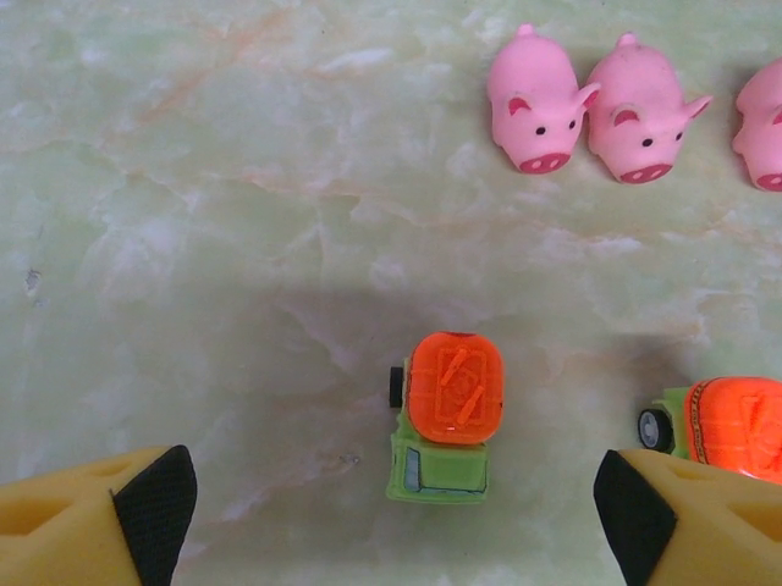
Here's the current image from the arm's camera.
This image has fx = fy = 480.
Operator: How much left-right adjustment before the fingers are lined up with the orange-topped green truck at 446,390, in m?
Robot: 0.013 m right or so.
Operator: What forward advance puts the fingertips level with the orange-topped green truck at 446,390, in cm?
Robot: About 2.8 cm along the axis.
